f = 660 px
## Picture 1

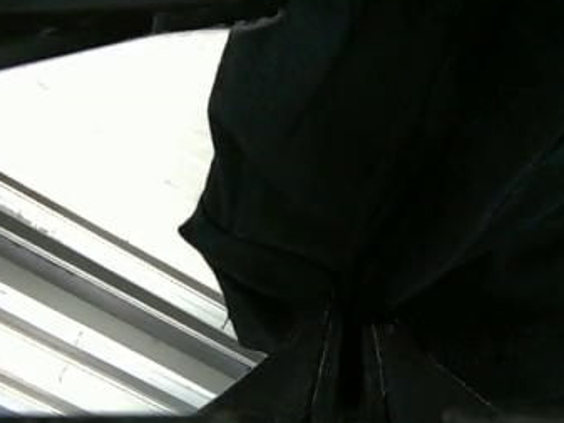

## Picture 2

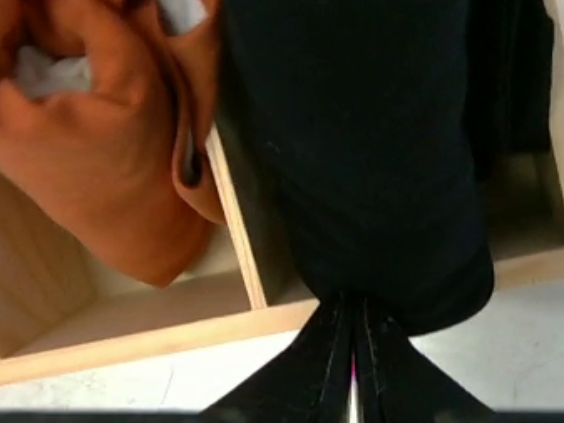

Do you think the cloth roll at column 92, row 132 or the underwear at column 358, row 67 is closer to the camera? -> The underwear.
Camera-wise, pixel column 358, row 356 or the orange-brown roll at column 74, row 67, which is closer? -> Pixel column 358, row 356.
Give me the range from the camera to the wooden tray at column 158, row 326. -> About 0.167 m.
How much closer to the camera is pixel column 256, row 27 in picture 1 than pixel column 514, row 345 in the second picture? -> 0.072 m.
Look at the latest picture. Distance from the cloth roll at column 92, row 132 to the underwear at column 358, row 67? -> About 0.056 m.
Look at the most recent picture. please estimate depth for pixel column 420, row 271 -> About 0.125 m.
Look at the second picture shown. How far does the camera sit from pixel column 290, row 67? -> About 0.101 m.
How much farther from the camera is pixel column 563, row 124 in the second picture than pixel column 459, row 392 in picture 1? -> 0.052 m.
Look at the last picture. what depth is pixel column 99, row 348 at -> About 0.169 m.
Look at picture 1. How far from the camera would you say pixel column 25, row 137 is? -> About 0.178 m.
